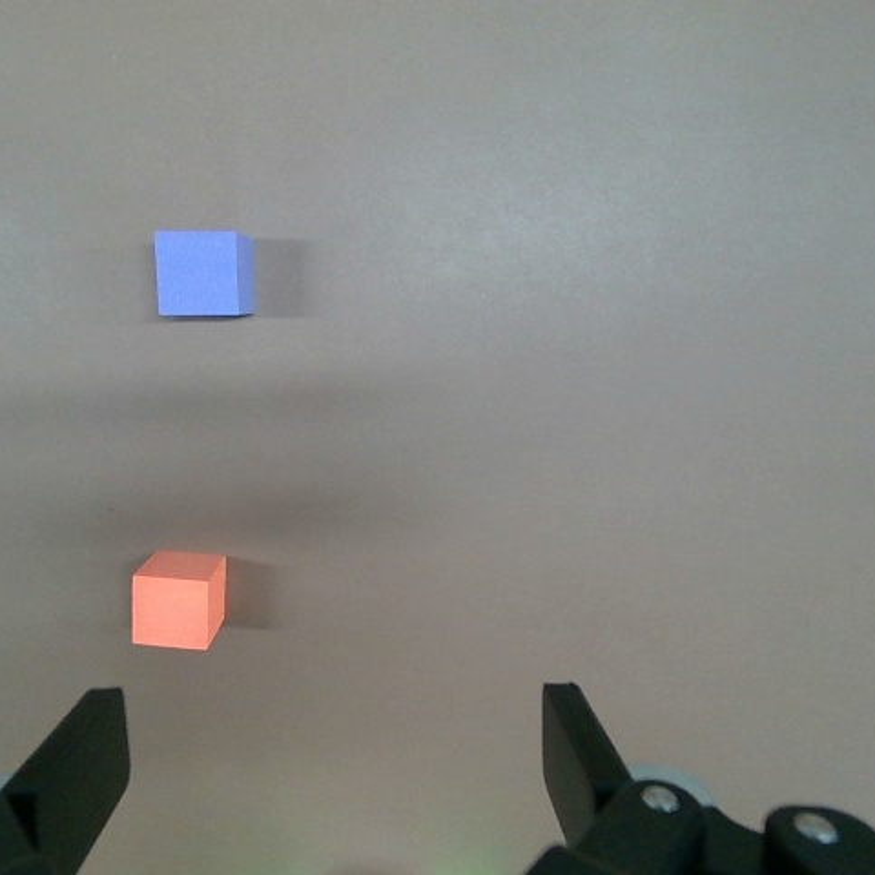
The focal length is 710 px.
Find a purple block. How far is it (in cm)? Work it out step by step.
Pixel: (197, 274)
Endpoints: (205, 230), (205, 318)
Apparent size = 318 − 230 = 88 px
Physical size ≈ 6.2 cm
Distance = focal length × physical size / apparent size = 710 × 6.2 / 88 = 50.0 cm
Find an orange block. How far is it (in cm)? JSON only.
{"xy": [179, 600], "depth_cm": 56.4}
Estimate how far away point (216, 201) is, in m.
0.556
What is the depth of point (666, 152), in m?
0.538
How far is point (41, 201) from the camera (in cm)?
56.0
